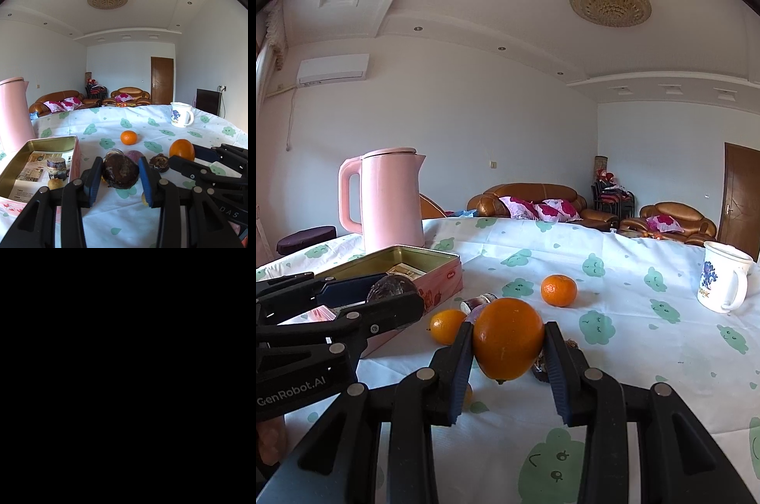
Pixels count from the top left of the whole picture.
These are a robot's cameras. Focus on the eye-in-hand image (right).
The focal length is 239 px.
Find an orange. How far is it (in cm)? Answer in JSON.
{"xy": [508, 337], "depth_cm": 10.1}
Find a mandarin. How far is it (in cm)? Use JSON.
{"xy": [558, 290], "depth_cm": 29.1}
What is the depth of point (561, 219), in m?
2.859
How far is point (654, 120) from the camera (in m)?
3.088
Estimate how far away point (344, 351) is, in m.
0.072
